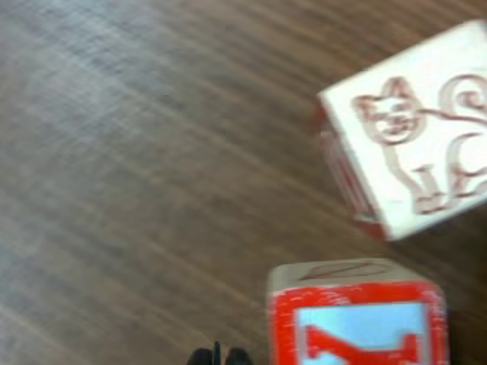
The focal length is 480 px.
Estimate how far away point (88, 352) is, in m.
0.12
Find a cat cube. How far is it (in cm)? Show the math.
Position in the image: (431, 134)
Opposite edges: (393, 58), (465, 209)
Size in pixels = sqrt((465 - 393)^2 + (209 - 58)^2) = 167 px
Actual size ≈ 2.9 cm
Depth = focal length * actual size / size in pixels = 480 * 2.9 / 167 = 8.3 cm
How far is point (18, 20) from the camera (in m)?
0.12
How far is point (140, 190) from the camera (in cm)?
12.0
